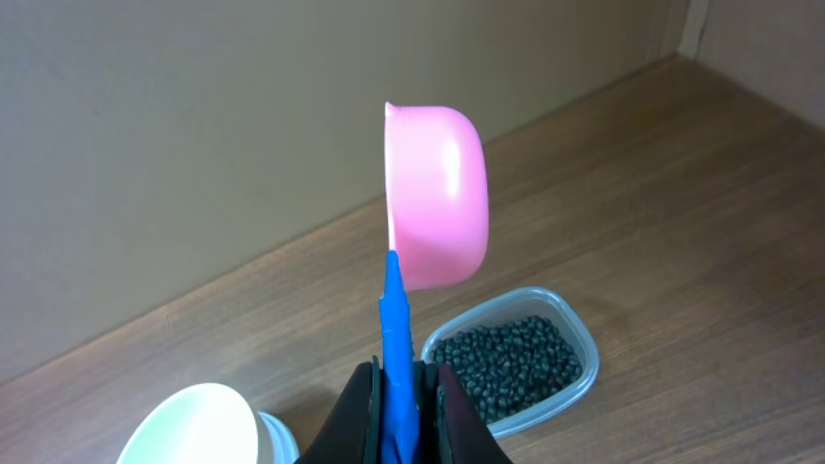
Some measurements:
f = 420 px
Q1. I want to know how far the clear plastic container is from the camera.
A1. Approximately 435 mm.

